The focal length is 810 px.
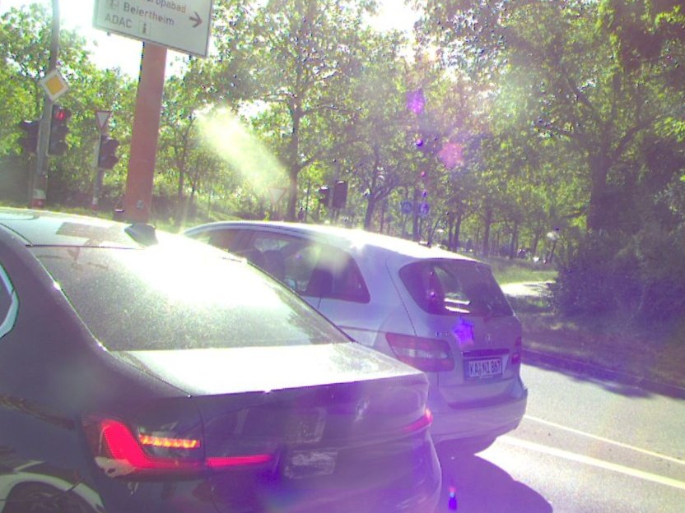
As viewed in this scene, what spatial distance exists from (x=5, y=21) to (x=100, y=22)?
31524mm

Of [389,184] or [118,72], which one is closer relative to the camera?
[389,184]

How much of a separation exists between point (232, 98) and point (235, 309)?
32.0m

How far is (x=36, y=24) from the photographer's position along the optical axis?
137 ft

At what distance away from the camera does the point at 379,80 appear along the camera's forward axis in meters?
33.4

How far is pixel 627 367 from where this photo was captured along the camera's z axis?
12.3 metres

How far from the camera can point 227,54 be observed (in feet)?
113

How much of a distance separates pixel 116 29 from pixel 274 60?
21.3 metres

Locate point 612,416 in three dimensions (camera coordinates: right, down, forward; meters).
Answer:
(3.13, 1.78, 9.11)

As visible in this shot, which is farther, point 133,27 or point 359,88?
point 359,88

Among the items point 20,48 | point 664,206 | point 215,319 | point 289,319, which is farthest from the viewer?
point 20,48

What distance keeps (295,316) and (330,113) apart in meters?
36.0

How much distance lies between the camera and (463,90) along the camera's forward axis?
29912 mm

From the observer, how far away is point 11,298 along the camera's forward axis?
2.97 m

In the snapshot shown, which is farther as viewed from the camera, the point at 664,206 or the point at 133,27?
the point at 664,206

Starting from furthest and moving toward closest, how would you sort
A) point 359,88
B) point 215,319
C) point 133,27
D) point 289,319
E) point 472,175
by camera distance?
point 359,88 > point 472,175 > point 133,27 > point 289,319 > point 215,319

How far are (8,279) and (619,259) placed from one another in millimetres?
15218

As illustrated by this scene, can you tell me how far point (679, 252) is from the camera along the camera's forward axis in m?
14.9

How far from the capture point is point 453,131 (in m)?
32.1

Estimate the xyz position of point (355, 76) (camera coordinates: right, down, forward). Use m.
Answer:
(0.59, -7.16, 33.62)

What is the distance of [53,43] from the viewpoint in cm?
4042

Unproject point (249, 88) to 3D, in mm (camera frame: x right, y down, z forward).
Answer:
(-3693, -6619, 33743)

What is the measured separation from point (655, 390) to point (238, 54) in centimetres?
2711
